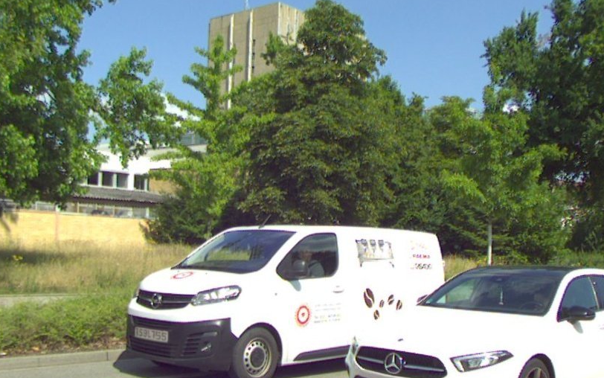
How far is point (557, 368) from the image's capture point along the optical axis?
6.79 m

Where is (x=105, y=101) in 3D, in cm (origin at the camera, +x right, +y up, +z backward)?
(-589, 249, -2191)

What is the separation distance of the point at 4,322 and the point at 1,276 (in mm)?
7485

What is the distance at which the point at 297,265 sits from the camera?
864 centimetres

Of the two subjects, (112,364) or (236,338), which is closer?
(236,338)

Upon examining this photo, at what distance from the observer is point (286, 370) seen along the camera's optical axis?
30.3 ft

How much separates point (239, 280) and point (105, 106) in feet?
49.2

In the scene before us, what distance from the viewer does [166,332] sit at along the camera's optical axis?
311 inches

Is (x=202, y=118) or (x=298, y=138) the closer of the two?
(x=202, y=118)

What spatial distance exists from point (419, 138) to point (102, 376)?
125 feet

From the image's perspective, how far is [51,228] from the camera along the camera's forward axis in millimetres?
31957

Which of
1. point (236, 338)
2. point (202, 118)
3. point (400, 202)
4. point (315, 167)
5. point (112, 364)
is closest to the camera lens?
point (236, 338)

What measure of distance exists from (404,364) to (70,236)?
28.7 metres

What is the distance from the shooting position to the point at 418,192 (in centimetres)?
4232

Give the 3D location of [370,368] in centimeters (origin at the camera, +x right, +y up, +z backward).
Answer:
(62, -160, -678)

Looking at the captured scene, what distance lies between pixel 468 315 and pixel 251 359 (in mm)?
2514

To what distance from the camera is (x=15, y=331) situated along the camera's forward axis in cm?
927

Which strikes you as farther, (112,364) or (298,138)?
(298,138)

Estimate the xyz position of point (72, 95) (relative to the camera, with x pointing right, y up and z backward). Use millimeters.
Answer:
(-6837, 2664, -21747)

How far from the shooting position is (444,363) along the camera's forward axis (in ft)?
20.8

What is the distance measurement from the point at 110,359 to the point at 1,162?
717cm

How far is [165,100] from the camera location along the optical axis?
21.7m

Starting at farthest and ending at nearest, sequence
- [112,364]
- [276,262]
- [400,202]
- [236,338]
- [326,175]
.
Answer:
[400,202], [326,175], [112,364], [276,262], [236,338]
